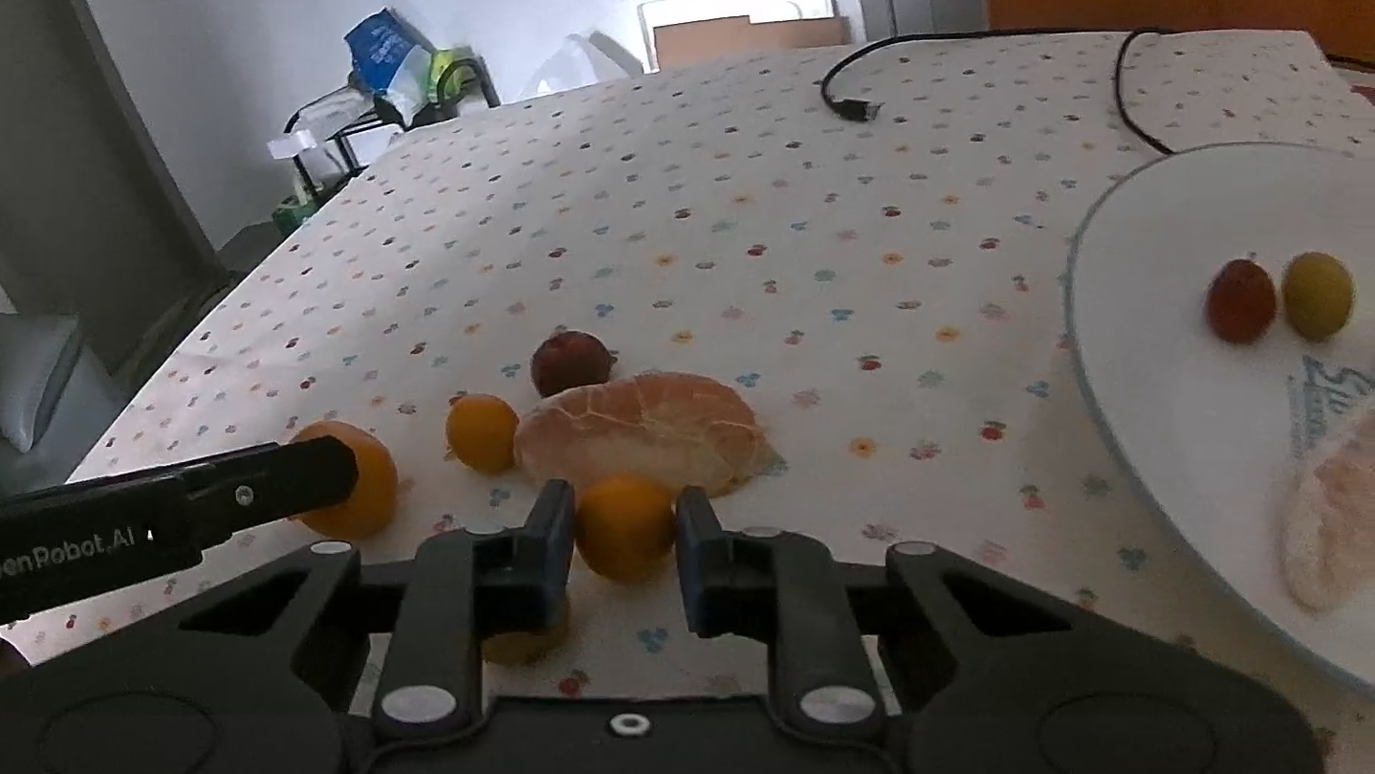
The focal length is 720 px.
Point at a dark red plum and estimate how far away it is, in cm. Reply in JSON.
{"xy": [570, 363], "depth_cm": 22.9}
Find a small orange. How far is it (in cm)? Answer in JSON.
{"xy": [625, 525], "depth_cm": 12.9}
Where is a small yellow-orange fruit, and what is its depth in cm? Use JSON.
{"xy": [482, 430], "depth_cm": 21.5}
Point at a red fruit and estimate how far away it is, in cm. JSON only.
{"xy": [1242, 300], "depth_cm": 15.3}
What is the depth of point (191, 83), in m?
2.155
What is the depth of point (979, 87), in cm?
33.4
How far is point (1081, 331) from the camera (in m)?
0.144
